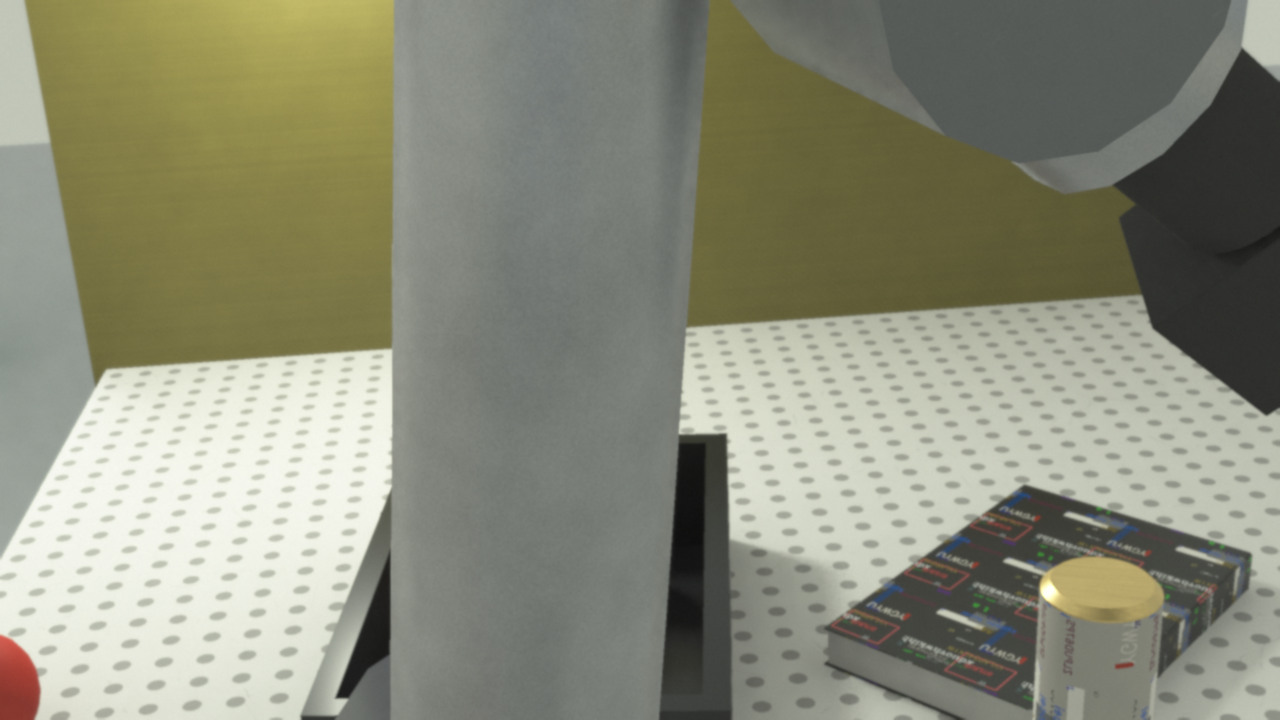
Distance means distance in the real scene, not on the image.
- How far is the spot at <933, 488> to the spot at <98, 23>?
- 722mm
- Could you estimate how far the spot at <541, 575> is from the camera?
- 412mm
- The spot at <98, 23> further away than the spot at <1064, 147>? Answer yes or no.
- yes
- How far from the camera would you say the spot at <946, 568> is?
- 971mm
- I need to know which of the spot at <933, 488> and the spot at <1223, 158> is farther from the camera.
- the spot at <933, 488>
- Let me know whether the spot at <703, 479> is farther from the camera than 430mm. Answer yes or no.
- yes
